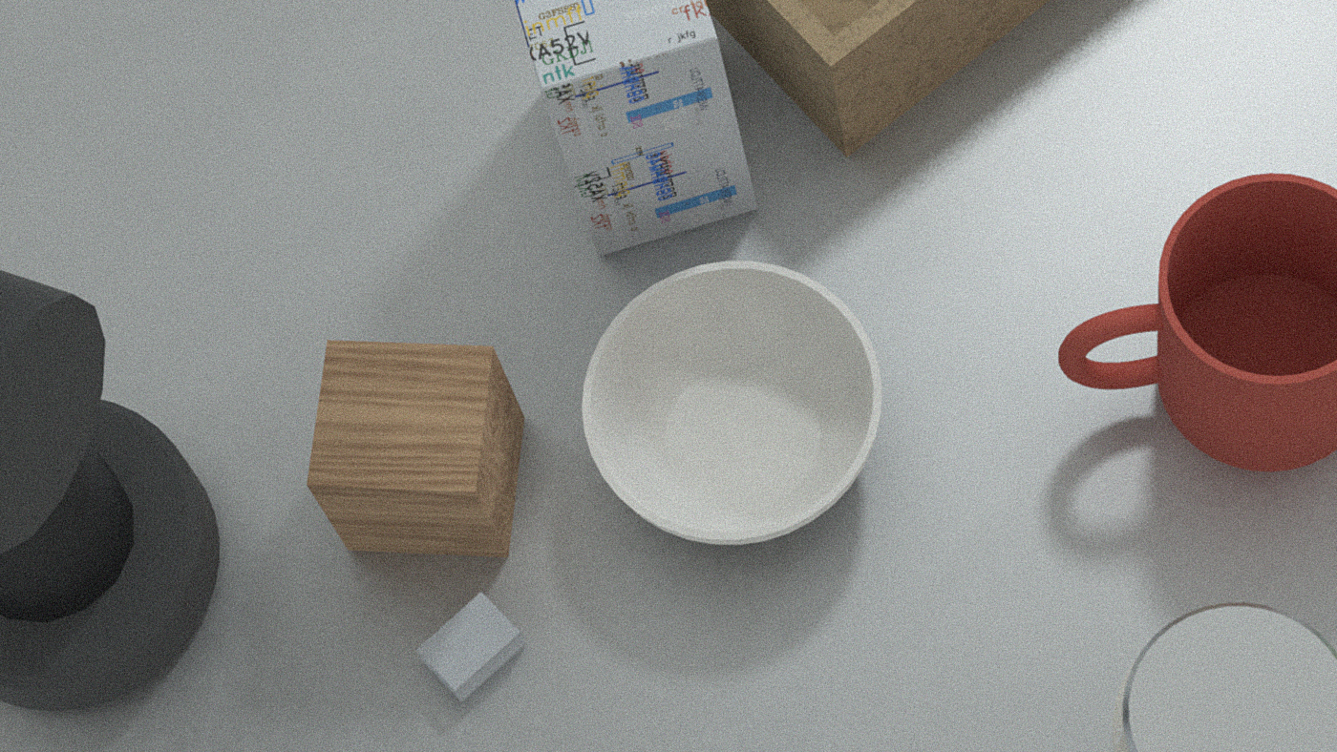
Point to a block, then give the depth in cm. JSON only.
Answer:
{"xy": [471, 646], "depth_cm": 122.0}

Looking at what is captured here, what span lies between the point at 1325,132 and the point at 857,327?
20.2cm

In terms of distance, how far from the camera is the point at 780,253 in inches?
50.43

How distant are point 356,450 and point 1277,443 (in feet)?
1.075

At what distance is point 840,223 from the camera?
1282mm

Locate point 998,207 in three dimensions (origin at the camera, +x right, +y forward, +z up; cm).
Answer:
(12.5, 127.7, 6.4)

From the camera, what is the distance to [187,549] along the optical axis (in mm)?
1227

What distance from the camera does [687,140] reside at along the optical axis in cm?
122.4

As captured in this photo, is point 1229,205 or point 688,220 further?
point 688,220

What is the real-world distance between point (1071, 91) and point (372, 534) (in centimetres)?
31.7

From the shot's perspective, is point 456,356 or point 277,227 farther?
point 277,227

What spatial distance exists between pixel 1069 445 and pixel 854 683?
0.394 feet

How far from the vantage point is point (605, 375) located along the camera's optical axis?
1.235 metres

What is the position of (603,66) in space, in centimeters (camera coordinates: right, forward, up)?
(-2.3, 116.3, 10.7)

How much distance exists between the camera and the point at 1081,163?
127.9cm

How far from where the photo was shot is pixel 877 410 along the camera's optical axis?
3.955 ft

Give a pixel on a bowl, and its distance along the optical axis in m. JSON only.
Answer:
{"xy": [732, 402], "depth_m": 1.255}

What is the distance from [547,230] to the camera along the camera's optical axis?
129.7 cm
